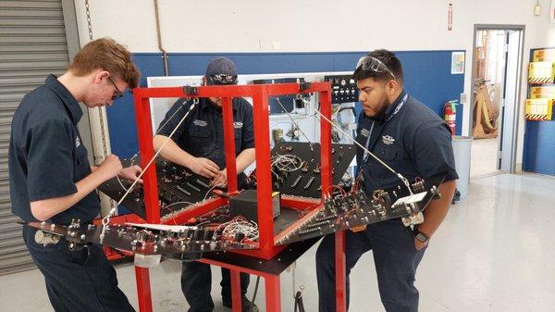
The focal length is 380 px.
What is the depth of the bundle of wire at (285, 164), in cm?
210.0
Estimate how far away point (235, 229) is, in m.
1.46
